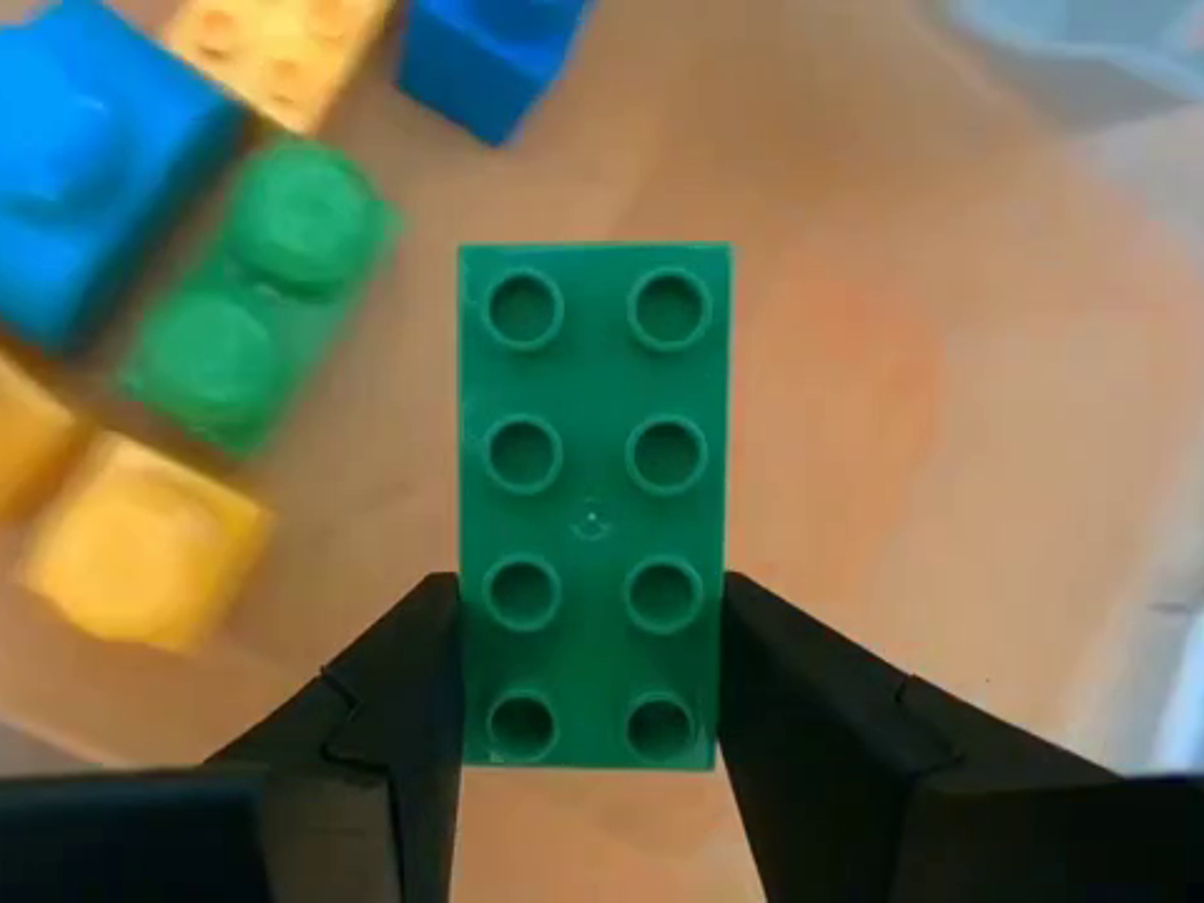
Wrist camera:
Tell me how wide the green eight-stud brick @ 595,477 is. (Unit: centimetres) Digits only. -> 3.0
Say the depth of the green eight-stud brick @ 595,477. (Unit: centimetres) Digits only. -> 9.3
